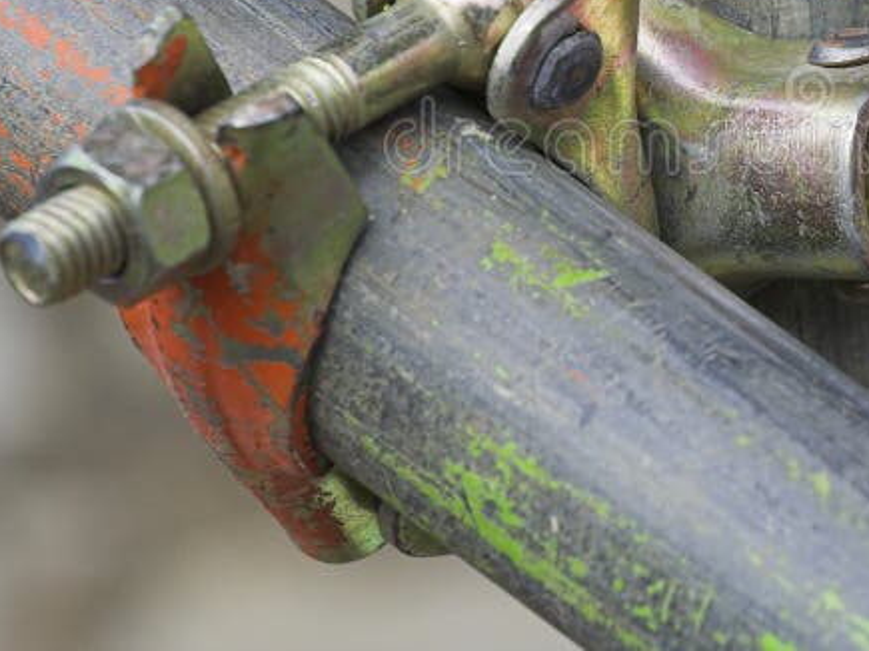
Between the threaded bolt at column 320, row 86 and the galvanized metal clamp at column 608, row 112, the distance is 2.3 inches.
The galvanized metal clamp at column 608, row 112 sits 18.8 inches from the camera.
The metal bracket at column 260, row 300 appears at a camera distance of 17.0 inches.
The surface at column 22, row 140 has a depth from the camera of 18.1 inches.
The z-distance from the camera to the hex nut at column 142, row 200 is 16.1 inches.
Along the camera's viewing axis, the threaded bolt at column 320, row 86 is 17.0 inches out.
